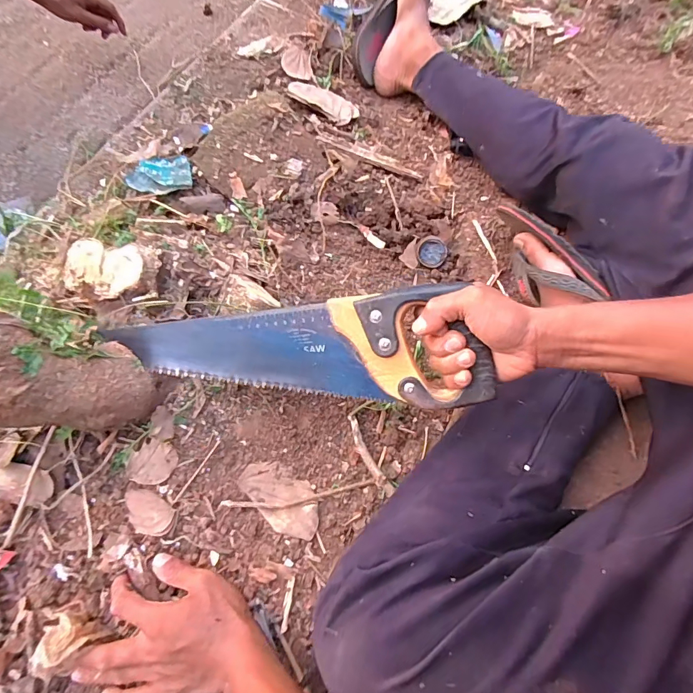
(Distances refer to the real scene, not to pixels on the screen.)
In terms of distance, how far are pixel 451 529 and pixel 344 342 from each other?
0.599ft

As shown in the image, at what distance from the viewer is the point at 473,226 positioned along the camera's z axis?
556mm

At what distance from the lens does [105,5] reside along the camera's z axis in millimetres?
751

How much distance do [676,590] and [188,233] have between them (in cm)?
59.4

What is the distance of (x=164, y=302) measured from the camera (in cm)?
45.5

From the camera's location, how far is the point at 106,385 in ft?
1.247

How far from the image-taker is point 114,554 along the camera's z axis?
396mm

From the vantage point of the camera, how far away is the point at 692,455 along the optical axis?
344mm

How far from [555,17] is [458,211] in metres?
0.489

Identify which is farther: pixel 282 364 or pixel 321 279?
pixel 321 279

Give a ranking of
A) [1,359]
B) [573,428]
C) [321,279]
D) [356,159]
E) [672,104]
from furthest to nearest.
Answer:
[672,104] > [356,159] > [321,279] > [573,428] > [1,359]

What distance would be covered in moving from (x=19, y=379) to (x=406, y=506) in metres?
0.345

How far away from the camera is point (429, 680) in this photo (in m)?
0.266

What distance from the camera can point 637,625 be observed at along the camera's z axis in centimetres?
28.3

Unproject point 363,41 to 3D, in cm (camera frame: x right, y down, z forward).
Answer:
(2.8, -48.1, 64.0)

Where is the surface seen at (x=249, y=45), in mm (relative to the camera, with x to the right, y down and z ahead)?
(-161, -500, 677)

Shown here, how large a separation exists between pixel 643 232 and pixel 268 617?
54.2 cm

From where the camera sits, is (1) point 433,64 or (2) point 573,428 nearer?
(2) point 573,428

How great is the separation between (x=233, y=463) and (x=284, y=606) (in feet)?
0.484

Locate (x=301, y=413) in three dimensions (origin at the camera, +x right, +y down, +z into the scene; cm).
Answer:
(-5.1, 7.6, 46.5)

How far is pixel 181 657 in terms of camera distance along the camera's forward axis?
346mm

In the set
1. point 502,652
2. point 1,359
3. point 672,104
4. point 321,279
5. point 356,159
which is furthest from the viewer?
point 672,104
